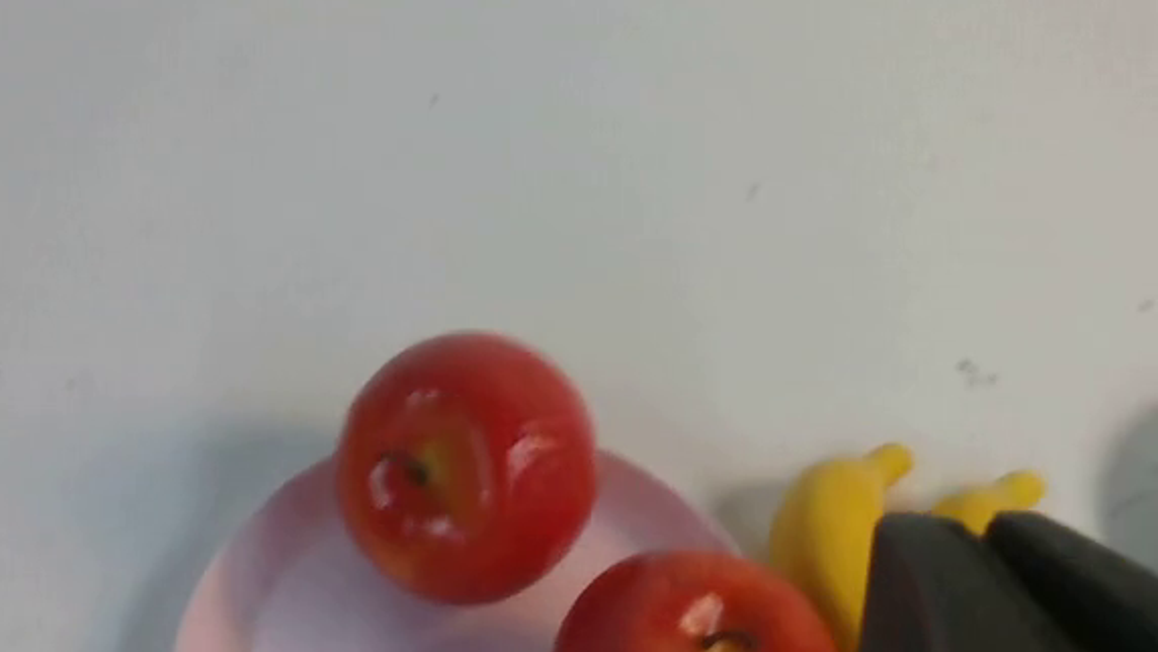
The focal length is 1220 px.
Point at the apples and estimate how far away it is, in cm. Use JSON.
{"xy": [464, 464], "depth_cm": 32.5}
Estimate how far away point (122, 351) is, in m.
0.450
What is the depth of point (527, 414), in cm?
33.1
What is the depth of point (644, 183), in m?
0.546
